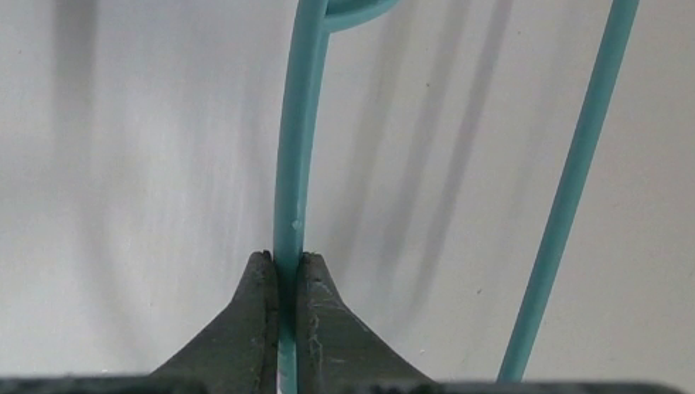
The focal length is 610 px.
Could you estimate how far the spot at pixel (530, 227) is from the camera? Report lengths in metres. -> 0.239 metres
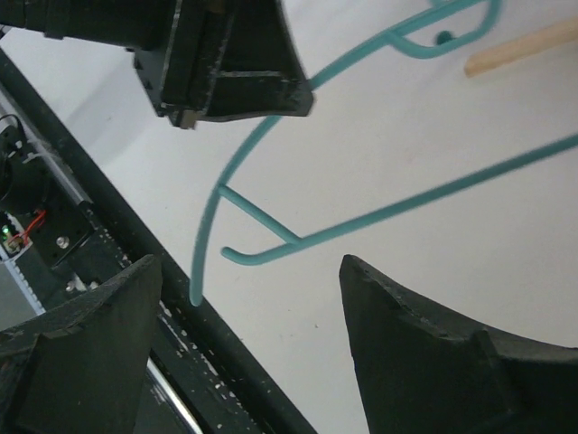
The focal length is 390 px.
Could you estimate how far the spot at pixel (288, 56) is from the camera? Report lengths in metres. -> 0.201 metres
